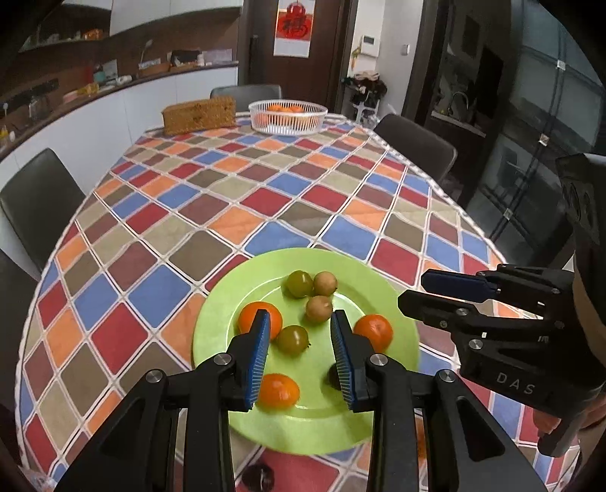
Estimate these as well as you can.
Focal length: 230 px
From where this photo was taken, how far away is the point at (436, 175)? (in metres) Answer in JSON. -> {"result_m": 0.525}
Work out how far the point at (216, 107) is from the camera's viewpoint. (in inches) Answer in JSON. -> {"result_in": 24.2}
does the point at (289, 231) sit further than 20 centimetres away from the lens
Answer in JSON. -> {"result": true}
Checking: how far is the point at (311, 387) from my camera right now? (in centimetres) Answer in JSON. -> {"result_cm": 18.6}
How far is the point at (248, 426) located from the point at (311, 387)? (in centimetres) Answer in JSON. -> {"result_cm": 6.8}
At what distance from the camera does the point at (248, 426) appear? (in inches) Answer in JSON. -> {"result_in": 5.7}
